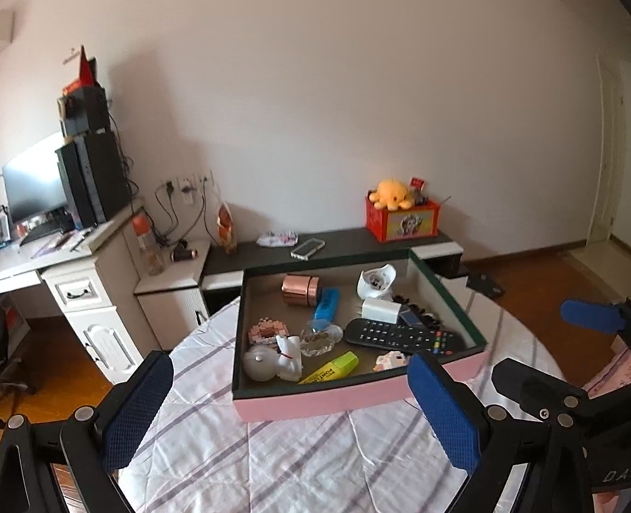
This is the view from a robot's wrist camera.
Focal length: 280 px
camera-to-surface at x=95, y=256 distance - 0.765 metres
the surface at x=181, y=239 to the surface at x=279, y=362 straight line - 1.210 metres
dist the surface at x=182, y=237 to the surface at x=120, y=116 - 0.702 metres
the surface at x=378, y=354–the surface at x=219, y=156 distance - 1.158 metres
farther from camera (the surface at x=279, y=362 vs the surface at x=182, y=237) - The surface at x=182, y=237
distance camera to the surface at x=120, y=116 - 0.982 metres
